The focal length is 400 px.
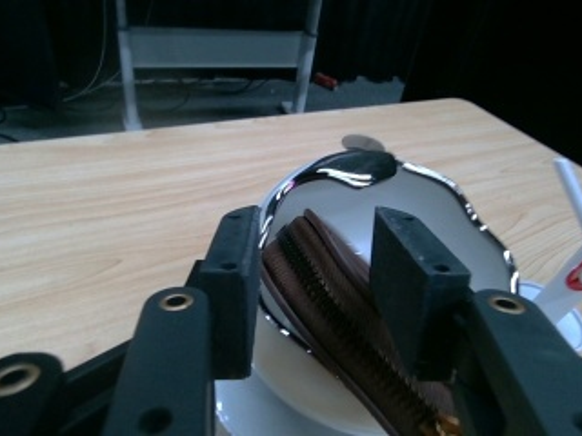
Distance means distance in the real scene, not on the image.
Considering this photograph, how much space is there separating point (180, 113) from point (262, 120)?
1.485 metres

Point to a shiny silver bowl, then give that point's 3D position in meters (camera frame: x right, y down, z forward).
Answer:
(439, 182), at (0.079, -0.019, 0.212)

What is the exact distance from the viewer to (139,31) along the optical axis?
145.4cm

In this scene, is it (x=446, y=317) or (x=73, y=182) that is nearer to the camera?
(x=446, y=317)

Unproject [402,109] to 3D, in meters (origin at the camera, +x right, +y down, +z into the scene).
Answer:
(0.153, -0.148, 0.545)

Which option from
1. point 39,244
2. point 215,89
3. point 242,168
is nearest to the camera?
point 39,244

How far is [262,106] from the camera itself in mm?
2002

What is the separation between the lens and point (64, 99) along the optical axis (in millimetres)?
1728

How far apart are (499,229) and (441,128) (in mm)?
199

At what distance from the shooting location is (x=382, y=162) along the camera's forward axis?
19.0 centimetres

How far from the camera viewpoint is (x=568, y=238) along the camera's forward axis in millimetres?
372

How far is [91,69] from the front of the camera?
1.679 metres

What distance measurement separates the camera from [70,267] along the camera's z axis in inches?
10.15

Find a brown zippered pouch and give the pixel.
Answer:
(330,291)

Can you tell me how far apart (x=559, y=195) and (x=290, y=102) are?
174.2cm

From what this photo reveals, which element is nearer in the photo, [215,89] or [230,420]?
[230,420]

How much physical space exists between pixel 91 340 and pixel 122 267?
5.6 centimetres

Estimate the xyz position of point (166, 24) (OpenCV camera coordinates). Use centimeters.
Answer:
(-49.6, -77.0, 154.8)

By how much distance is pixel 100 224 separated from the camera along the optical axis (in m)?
0.293
